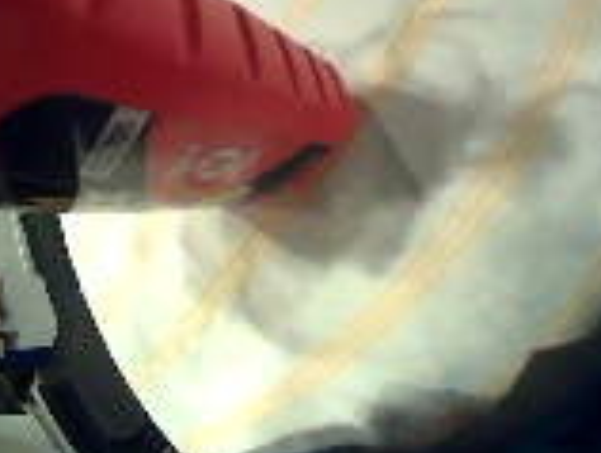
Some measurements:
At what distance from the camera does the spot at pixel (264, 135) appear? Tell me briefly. From where the picture was taken, the spot at pixel (264, 135) is about 8.8 centimetres away.
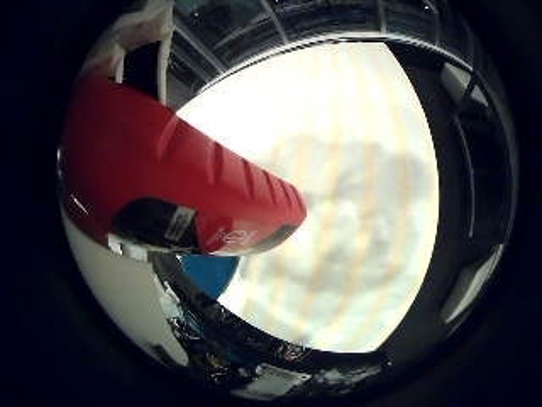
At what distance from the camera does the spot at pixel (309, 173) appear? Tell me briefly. From where the picture was taken, the spot at pixel (309, 173) is about 24.9 centimetres away.
